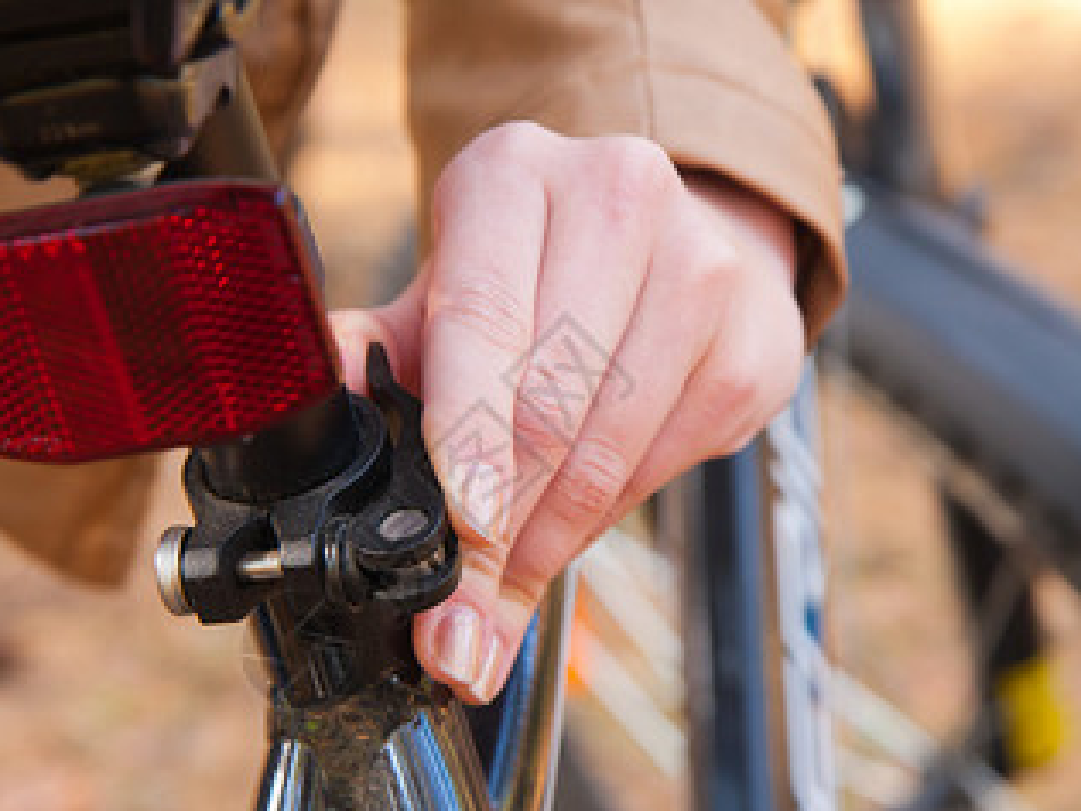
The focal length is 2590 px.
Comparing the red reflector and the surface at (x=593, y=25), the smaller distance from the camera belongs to the red reflector.
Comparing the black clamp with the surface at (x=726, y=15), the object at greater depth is the surface at (x=726, y=15).
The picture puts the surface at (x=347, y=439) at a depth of 57.0 cm.
